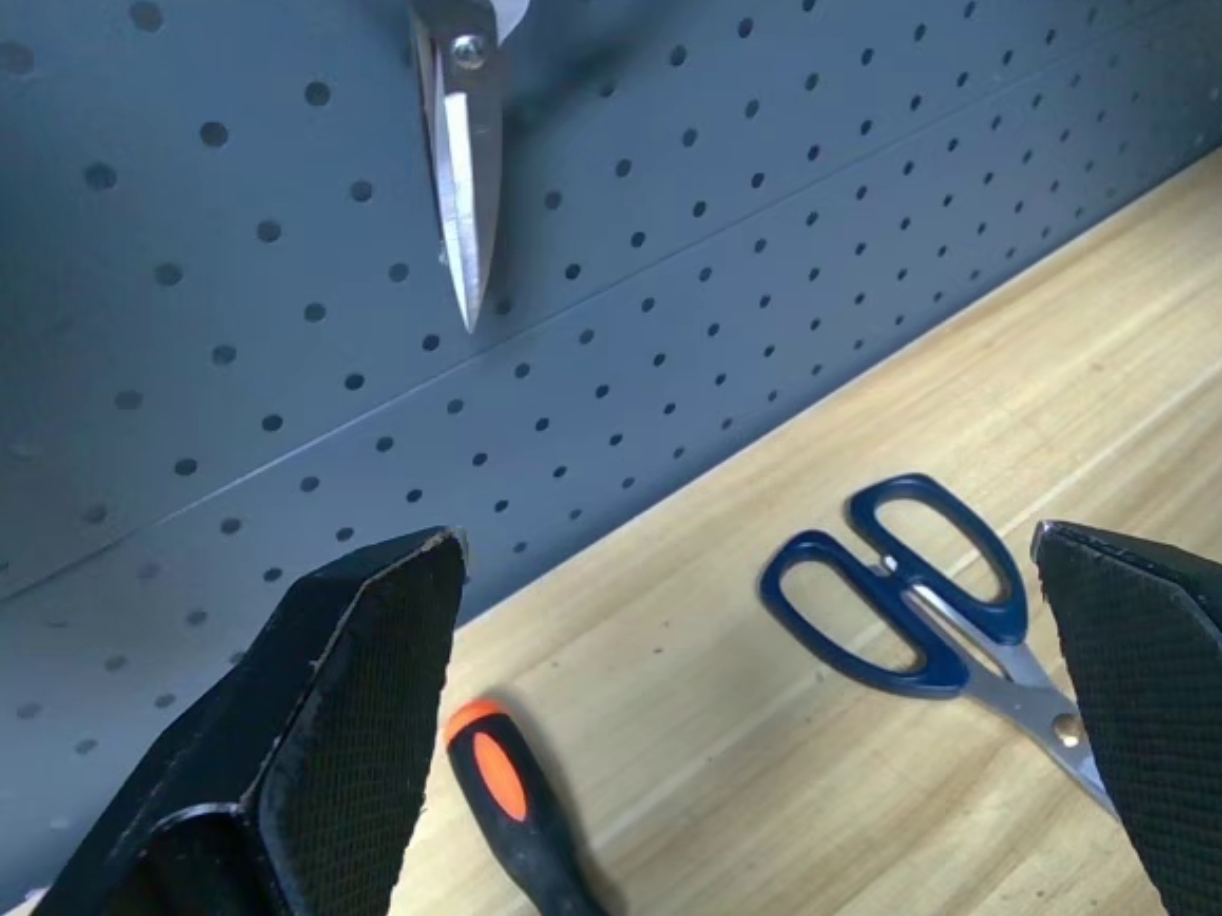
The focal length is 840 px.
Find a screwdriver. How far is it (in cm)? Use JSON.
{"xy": [528, 834], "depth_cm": 23.7}
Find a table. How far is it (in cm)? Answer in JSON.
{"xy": [1185, 351], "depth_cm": 35.6}
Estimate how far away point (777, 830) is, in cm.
25.0
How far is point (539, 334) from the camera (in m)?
0.27
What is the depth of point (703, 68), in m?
0.24
